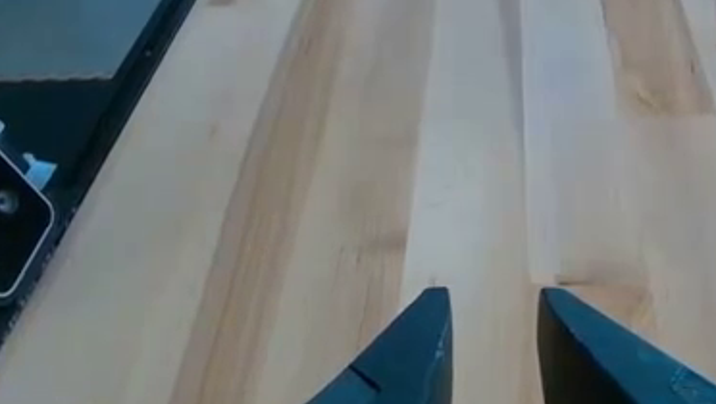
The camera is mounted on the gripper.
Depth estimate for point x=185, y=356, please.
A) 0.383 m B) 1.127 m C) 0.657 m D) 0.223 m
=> D)
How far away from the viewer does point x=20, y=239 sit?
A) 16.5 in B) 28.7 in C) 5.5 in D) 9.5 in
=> D)
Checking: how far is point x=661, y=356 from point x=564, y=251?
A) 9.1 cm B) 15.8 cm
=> B)
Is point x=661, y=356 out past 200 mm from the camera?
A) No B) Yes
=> A)
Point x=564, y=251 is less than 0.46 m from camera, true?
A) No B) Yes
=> B)
